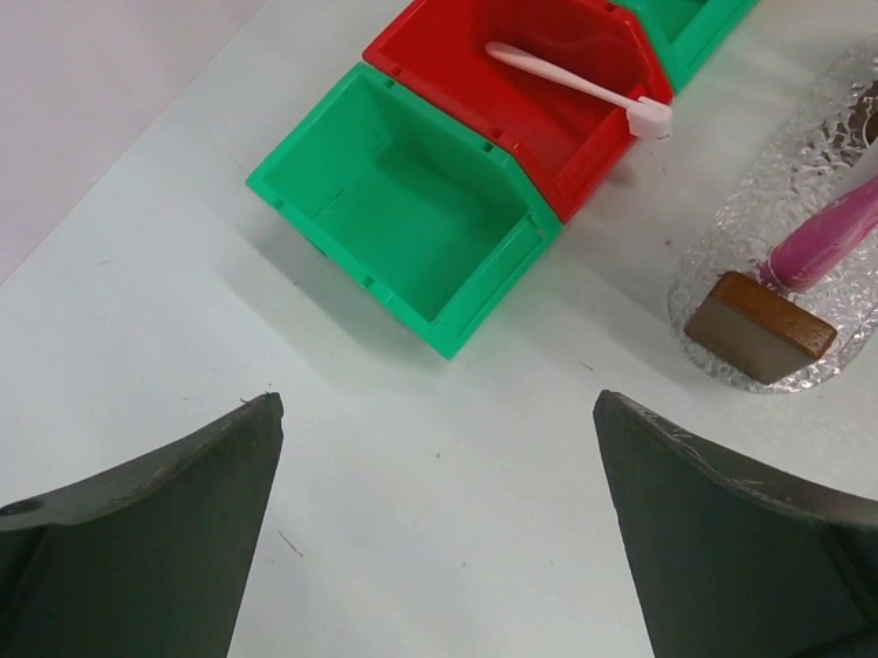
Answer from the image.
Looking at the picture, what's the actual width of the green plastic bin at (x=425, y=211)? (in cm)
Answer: 11.8
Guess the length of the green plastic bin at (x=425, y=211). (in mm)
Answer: 187
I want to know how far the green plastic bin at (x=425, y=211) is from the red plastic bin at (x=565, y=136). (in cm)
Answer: 12.2
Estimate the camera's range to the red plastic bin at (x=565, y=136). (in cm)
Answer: 41.1
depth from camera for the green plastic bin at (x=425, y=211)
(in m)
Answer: 0.423
